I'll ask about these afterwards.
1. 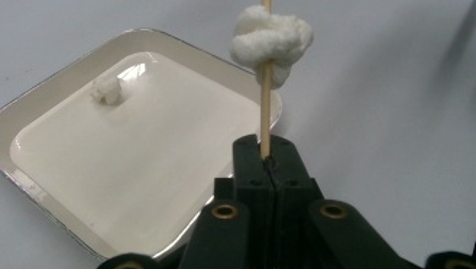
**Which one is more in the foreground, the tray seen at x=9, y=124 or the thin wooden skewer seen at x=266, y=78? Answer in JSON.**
{"estimate": "thin wooden skewer"}

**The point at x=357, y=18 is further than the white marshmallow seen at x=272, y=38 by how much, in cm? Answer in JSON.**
{"estimate_cm": 22.0}

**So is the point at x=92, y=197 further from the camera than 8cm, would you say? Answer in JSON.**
{"estimate": true}

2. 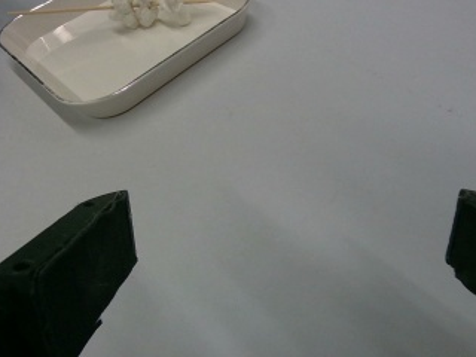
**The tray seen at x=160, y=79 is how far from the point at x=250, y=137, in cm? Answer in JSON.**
{"estimate_cm": 7.3}

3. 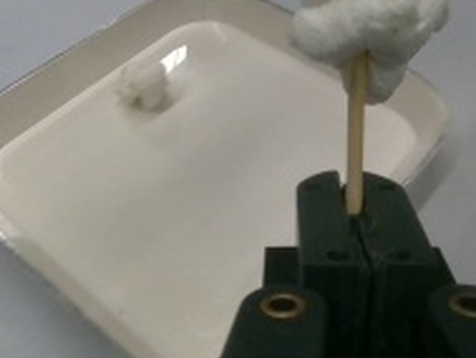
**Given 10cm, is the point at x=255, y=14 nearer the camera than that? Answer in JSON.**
{"estimate": false}

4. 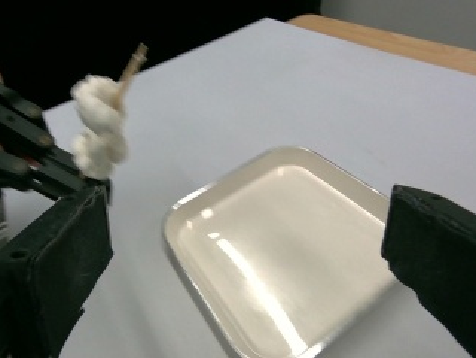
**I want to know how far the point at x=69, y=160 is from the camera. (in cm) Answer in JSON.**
{"estimate_cm": 18.2}

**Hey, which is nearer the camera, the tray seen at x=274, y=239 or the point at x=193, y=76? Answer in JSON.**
{"estimate": "tray seen at x=274, y=239"}

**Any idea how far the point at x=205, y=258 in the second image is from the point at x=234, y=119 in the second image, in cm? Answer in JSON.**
{"estimate_cm": 8.1}

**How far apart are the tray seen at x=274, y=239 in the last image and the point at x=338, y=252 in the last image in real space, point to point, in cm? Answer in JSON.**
{"estimate_cm": 4.7}

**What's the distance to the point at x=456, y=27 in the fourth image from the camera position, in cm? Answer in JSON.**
{"estimate_cm": 104.3}

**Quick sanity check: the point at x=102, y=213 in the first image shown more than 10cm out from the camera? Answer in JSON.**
{"estimate": true}

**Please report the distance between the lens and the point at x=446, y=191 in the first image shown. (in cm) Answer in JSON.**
{"estimate_cm": 19.2}

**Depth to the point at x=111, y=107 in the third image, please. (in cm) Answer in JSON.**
{"estimate_cm": 24.0}

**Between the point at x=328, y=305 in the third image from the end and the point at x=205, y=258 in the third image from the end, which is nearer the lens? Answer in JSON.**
{"estimate": "point at x=328, y=305 in the third image from the end"}

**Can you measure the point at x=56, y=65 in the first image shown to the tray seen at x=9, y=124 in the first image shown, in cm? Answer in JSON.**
{"estimate_cm": 7.4}

